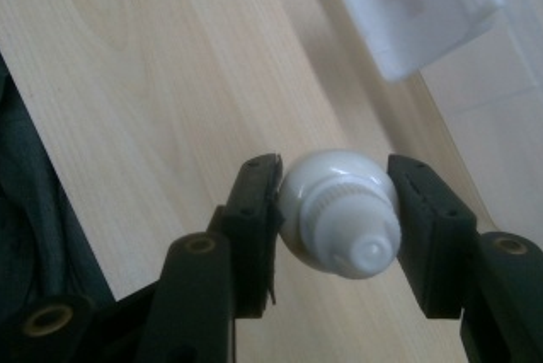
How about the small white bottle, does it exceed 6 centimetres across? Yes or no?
no
